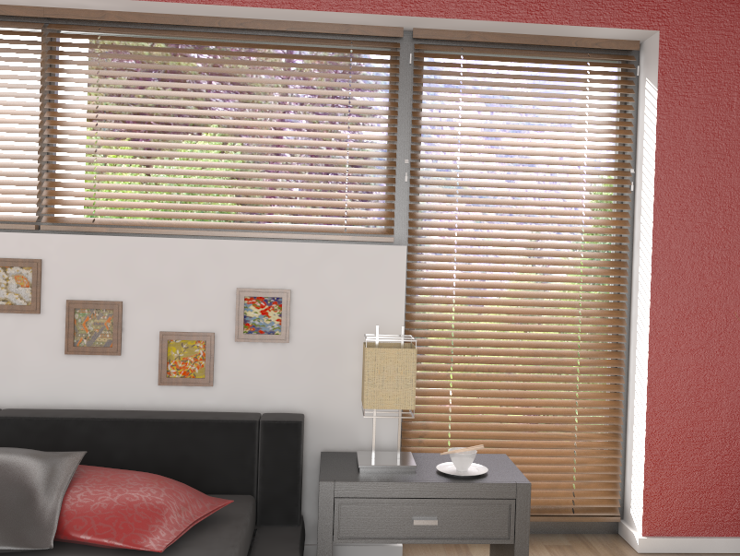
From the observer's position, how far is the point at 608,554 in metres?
3.24

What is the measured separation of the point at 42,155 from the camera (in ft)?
11.0

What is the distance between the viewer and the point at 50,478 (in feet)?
8.03

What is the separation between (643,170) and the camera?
3.36 m

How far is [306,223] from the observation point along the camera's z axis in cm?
342

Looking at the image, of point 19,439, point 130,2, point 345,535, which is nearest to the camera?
point 345,535

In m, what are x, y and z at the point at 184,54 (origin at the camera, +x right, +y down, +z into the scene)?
(-0.76, -0.92, 3.38)

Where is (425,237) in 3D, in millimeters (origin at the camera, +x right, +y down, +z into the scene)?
(234, -172, 3447)

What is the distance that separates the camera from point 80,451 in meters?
2.88

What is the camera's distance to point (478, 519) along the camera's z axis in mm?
2704

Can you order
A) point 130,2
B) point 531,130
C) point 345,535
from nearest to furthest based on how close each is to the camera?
1. point 345,535
2. point 130,2
3. point 531,130

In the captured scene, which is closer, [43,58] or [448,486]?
[448,486]

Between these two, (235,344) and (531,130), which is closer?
(235,344)

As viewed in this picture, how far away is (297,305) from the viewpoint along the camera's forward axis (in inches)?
122

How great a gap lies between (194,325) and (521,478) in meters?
1.31

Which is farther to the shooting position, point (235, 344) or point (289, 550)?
point (235, 344)

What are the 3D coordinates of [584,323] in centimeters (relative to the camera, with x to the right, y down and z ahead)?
(91, 19, 342)

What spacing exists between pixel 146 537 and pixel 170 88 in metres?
1.86

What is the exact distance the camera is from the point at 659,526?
3.28 metres

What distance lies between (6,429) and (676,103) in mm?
2792

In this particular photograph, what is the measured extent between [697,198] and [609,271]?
1.51ft

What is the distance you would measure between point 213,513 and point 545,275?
1.71m

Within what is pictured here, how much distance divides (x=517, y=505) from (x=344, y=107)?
174 centimetres
